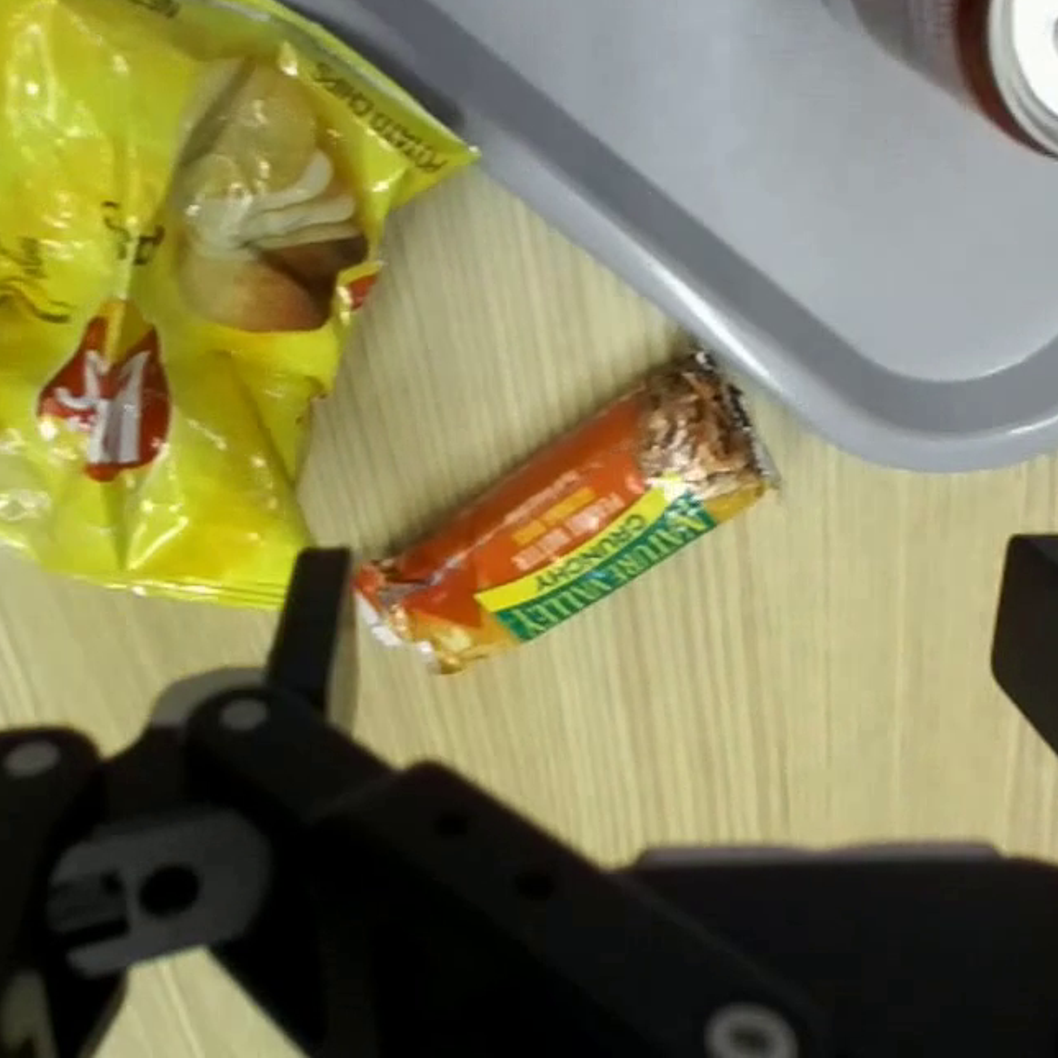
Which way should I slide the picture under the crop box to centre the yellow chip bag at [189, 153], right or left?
Right.

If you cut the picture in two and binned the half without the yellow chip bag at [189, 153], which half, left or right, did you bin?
Right.

